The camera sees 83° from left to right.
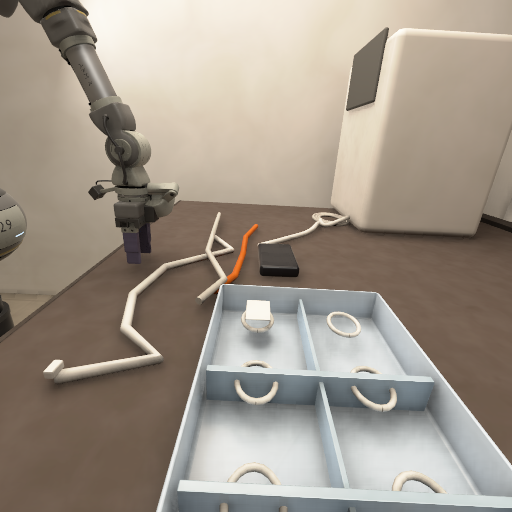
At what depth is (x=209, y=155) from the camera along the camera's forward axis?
61.20 inches

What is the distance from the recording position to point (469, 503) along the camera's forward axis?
208 mm

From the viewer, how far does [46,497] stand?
0.24m

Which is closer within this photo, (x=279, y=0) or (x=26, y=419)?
(x=26, y=419)

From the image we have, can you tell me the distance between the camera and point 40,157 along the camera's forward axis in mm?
1560

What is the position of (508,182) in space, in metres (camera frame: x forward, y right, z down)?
(1.604, 1.410, -0.410)

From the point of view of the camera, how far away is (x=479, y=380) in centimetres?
38.7

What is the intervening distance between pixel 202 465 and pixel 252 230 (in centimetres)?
72.6

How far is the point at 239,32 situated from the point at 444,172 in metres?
1.12

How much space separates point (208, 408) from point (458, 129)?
1041mm

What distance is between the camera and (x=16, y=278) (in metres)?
1.83

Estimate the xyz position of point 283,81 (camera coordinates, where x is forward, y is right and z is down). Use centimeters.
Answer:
(142.5, 13.6, -86.6)

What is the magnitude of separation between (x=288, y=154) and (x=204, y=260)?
3.440 ft

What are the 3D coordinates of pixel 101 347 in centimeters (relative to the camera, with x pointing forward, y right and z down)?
(40.9, -22.0, 13.0)

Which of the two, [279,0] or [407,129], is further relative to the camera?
[279,0]

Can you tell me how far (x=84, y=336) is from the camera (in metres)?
0.43

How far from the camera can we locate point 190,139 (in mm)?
1525

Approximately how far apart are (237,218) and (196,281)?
55.1 centimetres

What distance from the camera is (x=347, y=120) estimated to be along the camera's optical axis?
1.20m

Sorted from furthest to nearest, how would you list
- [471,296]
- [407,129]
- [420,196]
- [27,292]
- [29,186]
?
[27,292], [29,186], [420,196], [407,129], [471,296]

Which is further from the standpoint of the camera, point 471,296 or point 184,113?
point 184,113

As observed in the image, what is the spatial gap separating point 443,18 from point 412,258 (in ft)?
4.25

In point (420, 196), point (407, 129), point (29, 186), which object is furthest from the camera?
point (29, 186)
